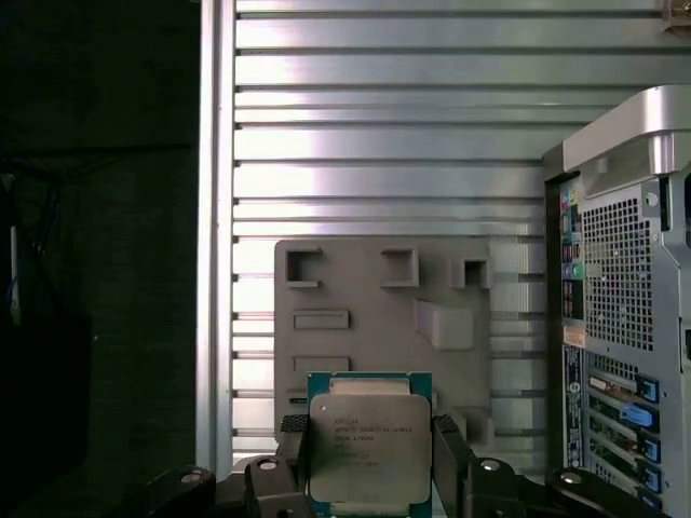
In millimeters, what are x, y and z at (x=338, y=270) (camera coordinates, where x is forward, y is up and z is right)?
(438, -7, -5)

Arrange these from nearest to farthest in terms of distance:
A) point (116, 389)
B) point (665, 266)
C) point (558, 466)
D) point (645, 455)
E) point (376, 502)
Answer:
point (376, 502)
point (665, 266)
point (645, 455)
point (558, 466)
point (116, 389)

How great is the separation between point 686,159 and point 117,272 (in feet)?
4.468

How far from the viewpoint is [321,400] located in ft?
0.492

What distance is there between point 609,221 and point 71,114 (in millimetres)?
1483

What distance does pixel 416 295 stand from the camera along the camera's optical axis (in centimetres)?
43.6

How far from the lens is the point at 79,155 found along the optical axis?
1.205m

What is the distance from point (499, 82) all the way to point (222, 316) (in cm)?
37.9

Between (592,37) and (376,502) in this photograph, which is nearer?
(376,502)

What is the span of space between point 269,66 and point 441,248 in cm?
26.4

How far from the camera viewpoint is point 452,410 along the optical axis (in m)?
0.429

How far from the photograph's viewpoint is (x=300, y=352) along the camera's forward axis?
43.3cm

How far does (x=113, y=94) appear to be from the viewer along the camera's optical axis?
1300mm

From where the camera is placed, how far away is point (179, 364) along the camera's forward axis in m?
1.270

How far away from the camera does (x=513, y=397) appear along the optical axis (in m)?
0.438

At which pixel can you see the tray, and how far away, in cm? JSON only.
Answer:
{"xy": [378, 312], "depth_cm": 43.6}

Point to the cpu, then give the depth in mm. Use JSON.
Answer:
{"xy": [369, 453], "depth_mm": 149}

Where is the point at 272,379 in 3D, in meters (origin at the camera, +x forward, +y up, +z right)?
(0.441, -0.119, -0.073)

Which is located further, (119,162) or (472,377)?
(119,162)
